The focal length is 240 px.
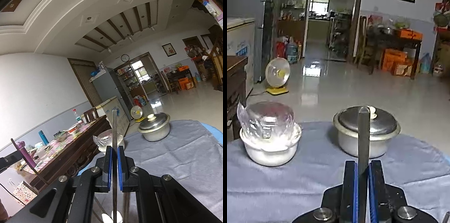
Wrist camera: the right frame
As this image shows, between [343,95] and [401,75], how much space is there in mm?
1837

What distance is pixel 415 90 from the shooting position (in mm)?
3665

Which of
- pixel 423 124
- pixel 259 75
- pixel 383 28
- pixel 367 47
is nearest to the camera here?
pixel 423 124

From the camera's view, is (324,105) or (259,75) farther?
(259,75)

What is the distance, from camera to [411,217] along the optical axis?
0.250 feet

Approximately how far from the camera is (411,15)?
15.257ft

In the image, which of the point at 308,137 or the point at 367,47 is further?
the point at 367,47

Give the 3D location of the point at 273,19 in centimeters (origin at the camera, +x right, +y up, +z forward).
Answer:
(-103.9, 142.1, 337.6)

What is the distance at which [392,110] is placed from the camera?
2.81 metres

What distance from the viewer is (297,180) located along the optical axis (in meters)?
0.62

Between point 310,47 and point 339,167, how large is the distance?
15.682ft

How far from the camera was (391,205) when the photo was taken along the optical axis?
0.282 ft

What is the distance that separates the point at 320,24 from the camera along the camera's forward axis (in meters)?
4.95

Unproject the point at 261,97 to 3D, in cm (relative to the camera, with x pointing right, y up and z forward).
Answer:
(-92.0, 16.6, 269.4)

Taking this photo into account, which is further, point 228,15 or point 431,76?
point 431,76

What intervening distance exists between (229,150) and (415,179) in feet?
1.94

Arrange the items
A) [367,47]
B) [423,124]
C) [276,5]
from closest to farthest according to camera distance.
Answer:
[423,124] < [276,5] < [367,47]

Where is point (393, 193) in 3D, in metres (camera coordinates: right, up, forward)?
(0.023, -0.035, 0.095)

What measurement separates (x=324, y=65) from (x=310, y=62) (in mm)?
304

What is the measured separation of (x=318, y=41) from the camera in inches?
204.25

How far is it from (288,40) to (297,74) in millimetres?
1071

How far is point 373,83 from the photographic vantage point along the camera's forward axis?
3698 millimetres

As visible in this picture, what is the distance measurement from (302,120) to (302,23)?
2933 millimetres
